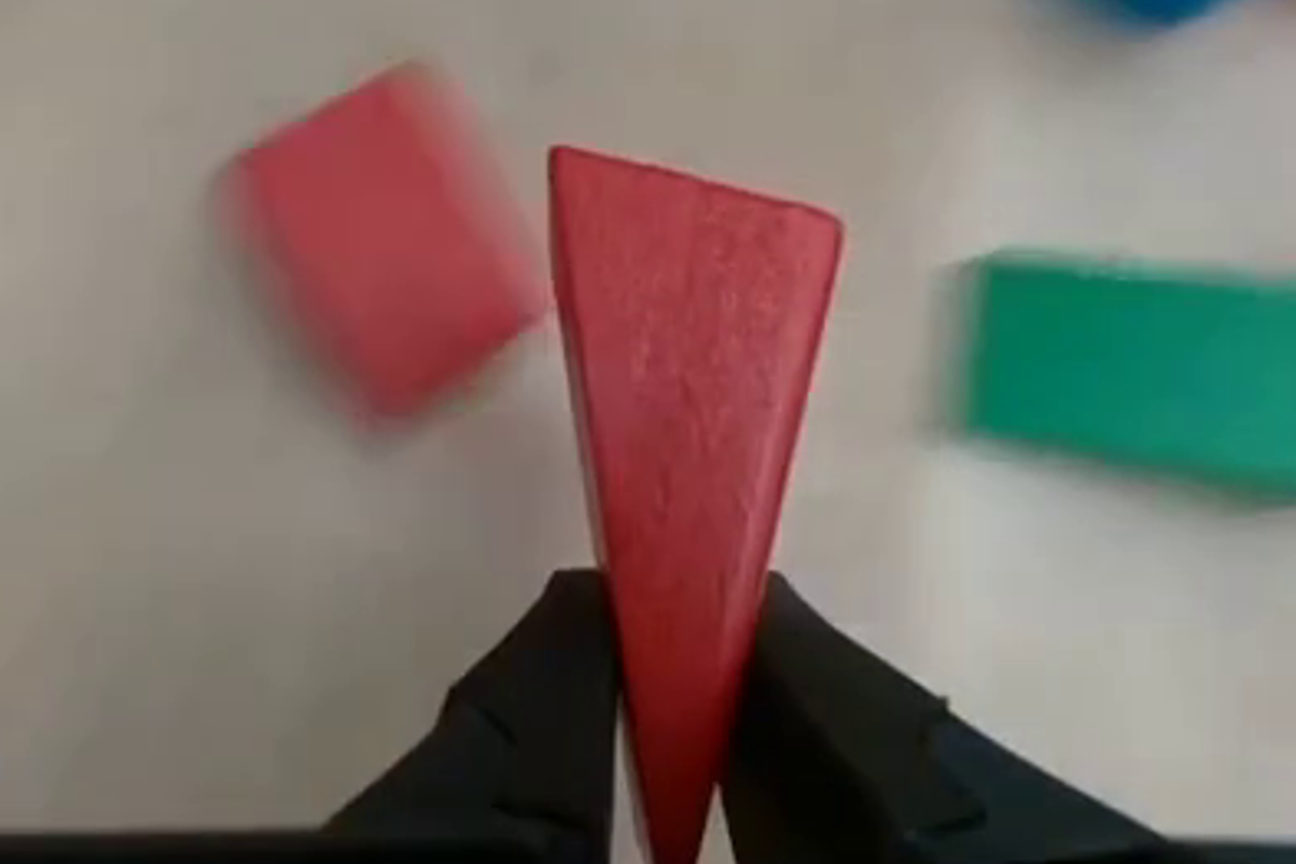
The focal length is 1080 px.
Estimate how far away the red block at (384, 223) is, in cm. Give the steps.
Physical size ≈ 3.9 cm
Opposite edges: (315, 112), (475, 370)
Size in pixels = √((475 − 315)² + (370 − 112)²) = 304 px
Depth = focal length × physical size / size in pixels = 1080 × 3.9 / 304 = 13.9 cm
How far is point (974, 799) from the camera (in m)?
0.06
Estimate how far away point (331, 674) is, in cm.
14.7
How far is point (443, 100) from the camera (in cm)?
16.3
